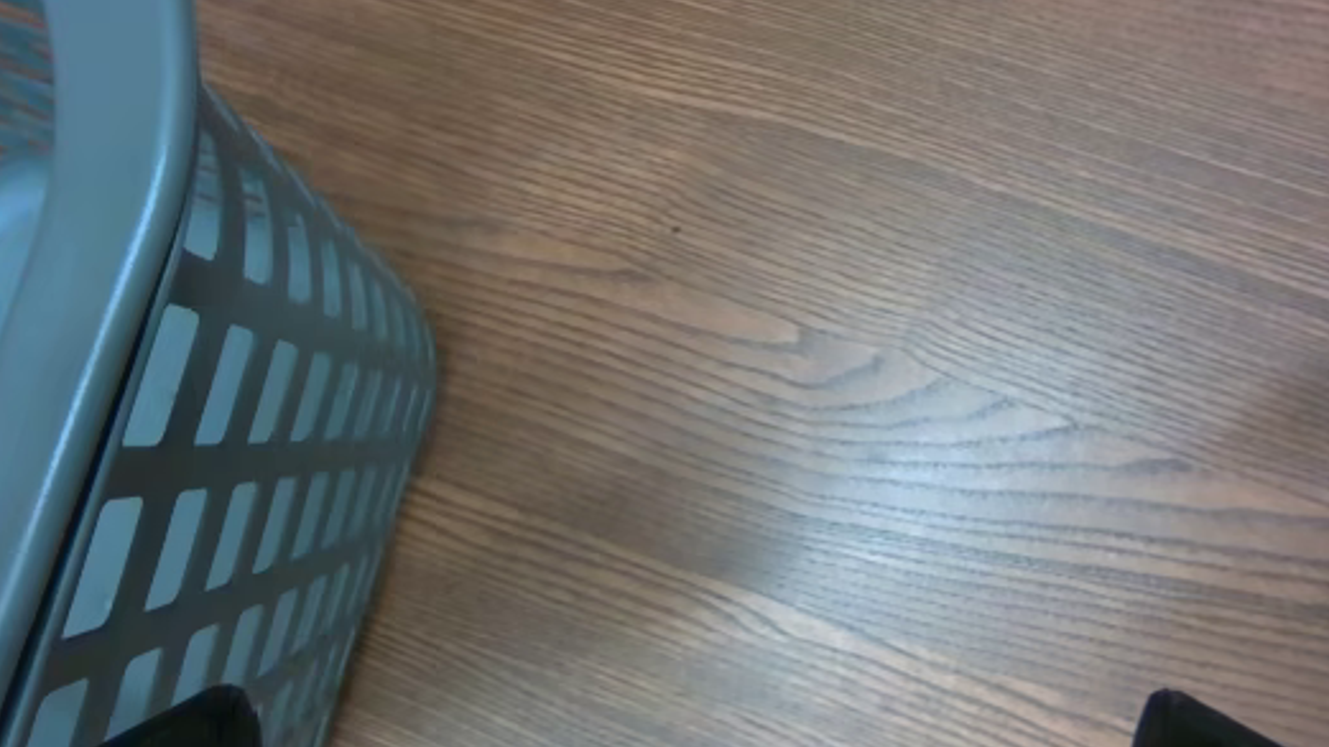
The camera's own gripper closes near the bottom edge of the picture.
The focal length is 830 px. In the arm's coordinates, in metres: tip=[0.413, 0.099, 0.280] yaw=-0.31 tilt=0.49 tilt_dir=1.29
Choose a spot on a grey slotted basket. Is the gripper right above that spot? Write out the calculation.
Grey slotted basket: at (98, 365)
Spot straight below the gripper: (692, 540)
Gap right in the picture ≈ -0.094 m
Gap up in the picture ≈ 0.047 m
Picture right, in the arm's axes = (cos(yaw), sin(yaw)) = (cos(-0.31), sin(-0.31)) = (0.952, -0.305)
Picture up, in the arm's axes = (-sin(yaw), cos(yaw)) = (0.305, 0.952)
Move = gap right × picture right + gap up × picture up = -0.094 × (0.952, -0.305) + 0.047 × (0.305, 0.952) = (-0.075, 0.073) m
New position = tip + move = (0.413, 0.099) + (-0.075, 0.073) = (0.338, 0.172) m
Length of the move = √((-0.075)² + 0.073²) = 0.105 m
Lined up (within 0.02 m)? 0.105 ≥ 0.02, so no
